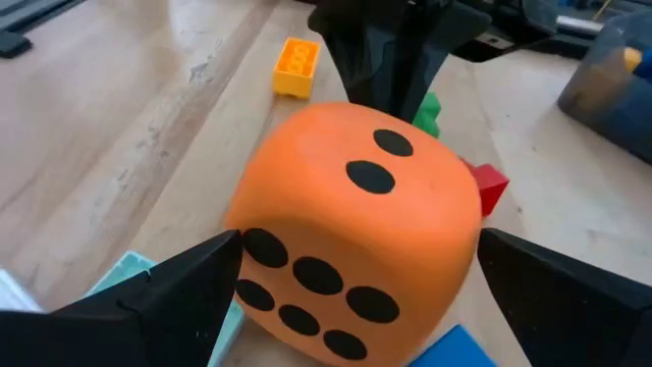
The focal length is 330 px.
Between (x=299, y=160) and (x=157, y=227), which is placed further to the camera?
(x=157, y=227)

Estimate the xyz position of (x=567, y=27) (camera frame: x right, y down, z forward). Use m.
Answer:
(0.352, -0.231, 0.476)

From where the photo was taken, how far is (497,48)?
0.639 feet

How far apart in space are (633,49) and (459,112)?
176mm

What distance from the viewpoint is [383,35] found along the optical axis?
0.472 ft

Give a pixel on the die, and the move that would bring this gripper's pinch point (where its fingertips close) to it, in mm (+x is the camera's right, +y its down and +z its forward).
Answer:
(357, 234), offset (-3, -5, -21)

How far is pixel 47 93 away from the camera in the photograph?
0.239 meters

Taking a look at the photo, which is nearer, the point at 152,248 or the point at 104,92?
the point at 152,248

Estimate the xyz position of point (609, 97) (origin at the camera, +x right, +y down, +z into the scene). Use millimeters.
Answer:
(261, -81, 301)

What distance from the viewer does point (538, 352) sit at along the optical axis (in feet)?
0.262

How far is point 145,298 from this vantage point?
0.062 meters

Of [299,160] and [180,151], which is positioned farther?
[180,151]

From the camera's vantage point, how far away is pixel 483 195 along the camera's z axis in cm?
19.2

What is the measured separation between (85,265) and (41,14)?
0.954ft

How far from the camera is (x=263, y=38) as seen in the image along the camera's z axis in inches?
13.70

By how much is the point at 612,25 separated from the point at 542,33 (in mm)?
204

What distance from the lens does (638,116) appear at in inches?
11.38

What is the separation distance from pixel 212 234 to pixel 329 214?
0.381 feet
